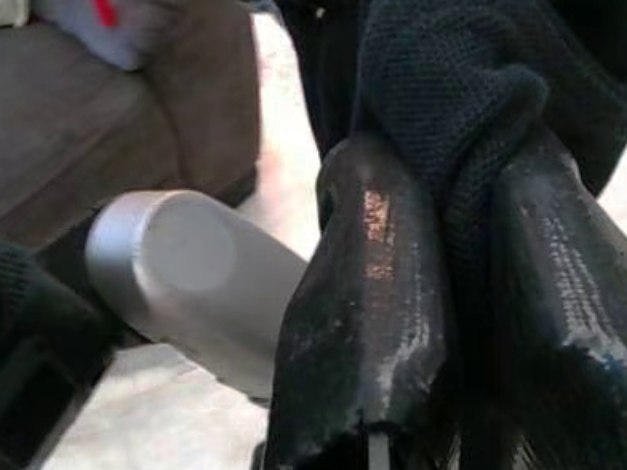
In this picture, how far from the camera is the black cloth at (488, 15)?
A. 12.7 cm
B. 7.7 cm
B. 7.7 cm
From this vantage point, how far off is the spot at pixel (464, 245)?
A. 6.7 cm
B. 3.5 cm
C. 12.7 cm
A. 6.7 cm
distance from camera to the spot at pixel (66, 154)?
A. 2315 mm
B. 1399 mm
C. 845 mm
C. 845 mm
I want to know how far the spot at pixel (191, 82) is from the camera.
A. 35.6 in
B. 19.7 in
A. 35.6 in
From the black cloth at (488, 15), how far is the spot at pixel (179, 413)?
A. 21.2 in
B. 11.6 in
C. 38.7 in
C. 38.7 in
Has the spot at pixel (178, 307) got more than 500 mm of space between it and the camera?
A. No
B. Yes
A. No
